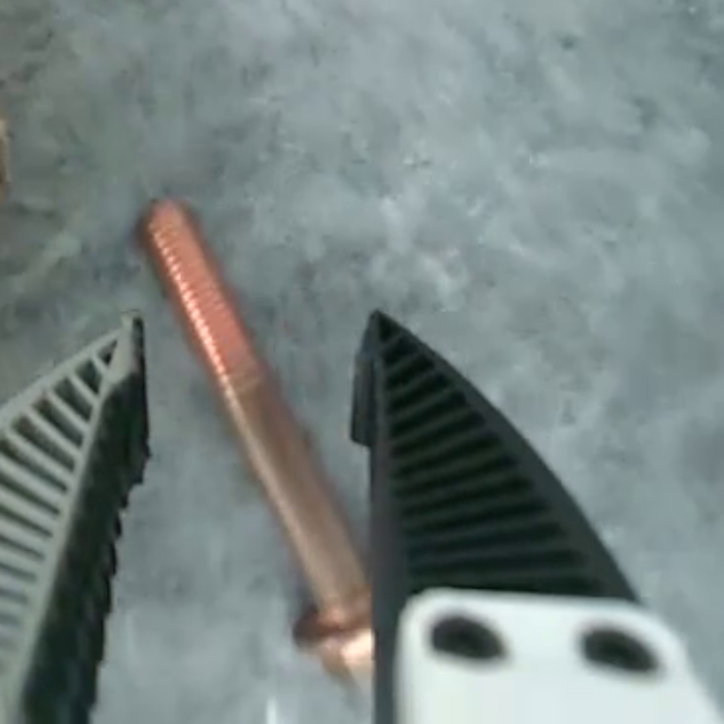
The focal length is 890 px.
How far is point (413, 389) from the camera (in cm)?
11.4
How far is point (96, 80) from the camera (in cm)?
15.0
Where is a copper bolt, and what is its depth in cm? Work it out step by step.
Position in the image: (334, 629)
Edges: (173, 200), (356, 669)
Size in the image = sqrt((356 - 173)^2 + (669 - 200)^2) = 503 px
Physical size: about 7.9 cm
Distance from the camera = focal length * physical size / size in the image = 890 * 7.9 / 503 = 14.0 cm
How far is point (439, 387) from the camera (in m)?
0.11
